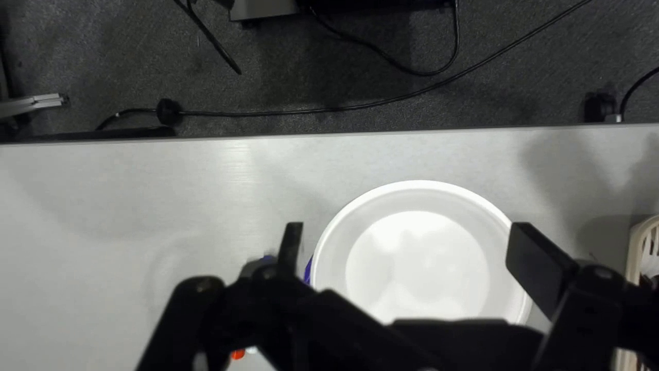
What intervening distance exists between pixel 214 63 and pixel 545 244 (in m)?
1.155

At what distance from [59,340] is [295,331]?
0.554 meters

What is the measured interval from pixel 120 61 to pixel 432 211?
3.815 ft

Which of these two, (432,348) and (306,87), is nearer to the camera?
(432,348)

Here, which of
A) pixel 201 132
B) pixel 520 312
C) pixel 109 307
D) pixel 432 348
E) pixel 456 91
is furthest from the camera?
pixel 201 132

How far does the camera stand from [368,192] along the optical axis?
1.244ft

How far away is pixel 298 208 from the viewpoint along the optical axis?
41.5 cm

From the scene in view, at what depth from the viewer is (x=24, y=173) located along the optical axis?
0.449 meters

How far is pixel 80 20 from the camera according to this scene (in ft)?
3.801

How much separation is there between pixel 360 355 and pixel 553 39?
1.180 metres

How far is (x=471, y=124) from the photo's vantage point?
107.7 cm

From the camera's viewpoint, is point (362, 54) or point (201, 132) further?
point (201, 132)

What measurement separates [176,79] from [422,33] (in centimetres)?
74.3

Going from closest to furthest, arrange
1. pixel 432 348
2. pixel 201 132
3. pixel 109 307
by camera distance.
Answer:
1. pixel 432 348
2. pixel 109 307
3. pixel 201 132

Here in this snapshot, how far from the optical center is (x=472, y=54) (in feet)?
3.408

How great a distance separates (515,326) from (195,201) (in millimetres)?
389

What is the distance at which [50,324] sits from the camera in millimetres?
492

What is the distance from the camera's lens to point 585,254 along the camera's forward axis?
389 mm

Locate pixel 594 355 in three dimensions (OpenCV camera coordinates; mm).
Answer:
(53, 34, 76)

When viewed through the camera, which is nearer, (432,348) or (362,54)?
(432,348)

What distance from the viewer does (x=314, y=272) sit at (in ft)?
1.312

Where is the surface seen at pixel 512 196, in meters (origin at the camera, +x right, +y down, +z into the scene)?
(0.184, 0.010, 0.385)

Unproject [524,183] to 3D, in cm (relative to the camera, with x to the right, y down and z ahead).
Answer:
(19.5, -0.4, 38.1)
